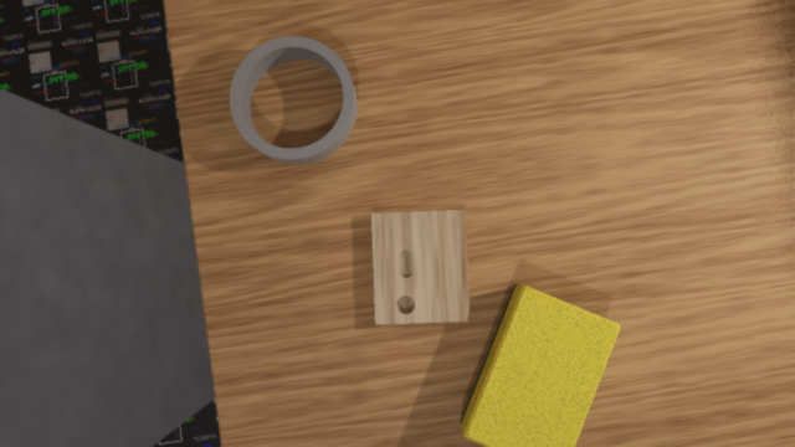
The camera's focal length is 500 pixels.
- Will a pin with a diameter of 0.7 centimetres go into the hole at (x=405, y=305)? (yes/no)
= yes
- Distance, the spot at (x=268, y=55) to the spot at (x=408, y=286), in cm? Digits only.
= 20.1
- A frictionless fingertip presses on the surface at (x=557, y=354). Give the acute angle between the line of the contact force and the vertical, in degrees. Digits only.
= 0
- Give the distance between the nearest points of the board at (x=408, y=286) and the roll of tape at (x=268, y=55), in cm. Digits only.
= 5.6
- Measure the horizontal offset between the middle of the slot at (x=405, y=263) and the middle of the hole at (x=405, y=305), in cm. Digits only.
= 3.1
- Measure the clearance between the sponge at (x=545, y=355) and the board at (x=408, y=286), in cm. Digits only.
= 2.2
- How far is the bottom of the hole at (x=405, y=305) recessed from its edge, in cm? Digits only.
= 0.6
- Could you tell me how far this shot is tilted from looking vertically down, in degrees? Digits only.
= 3
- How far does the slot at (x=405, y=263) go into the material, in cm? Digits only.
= 0.3
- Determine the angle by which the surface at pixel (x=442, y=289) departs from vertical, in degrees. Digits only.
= 90
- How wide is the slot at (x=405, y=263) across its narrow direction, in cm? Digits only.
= 1.0
